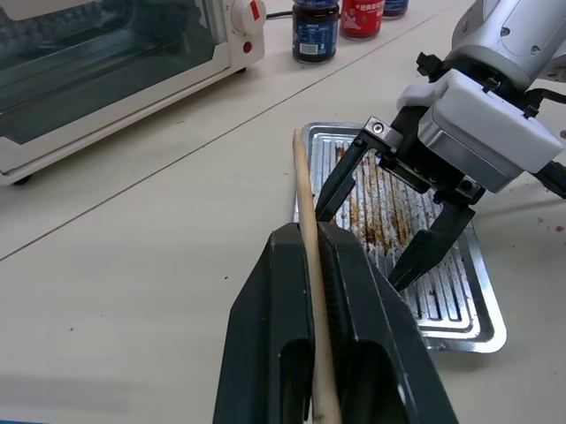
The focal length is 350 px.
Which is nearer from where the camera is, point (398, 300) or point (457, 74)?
point (398, 300)

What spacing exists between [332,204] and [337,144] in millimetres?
132

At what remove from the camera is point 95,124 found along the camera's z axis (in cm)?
31.8

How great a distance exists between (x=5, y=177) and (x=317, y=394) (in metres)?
0.344

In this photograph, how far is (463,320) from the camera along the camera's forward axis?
0.676 ft

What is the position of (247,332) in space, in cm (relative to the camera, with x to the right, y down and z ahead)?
(-0.6, 2.2, 6.3)

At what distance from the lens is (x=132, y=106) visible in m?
0.331

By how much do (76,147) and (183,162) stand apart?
0.097 metres

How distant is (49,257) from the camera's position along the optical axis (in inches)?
10.57

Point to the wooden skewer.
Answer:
[309,257]

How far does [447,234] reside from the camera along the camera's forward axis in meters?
0.196

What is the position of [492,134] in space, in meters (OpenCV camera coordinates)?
(0.078, -0.029, 0.127)

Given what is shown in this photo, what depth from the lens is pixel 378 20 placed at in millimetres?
491

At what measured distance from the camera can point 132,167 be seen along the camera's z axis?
13.04 inches

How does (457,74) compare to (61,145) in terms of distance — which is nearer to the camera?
(457,74)

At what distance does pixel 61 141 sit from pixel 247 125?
0.171m

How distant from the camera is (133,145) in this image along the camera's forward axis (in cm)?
35.4

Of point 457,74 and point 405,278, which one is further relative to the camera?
point 405,278
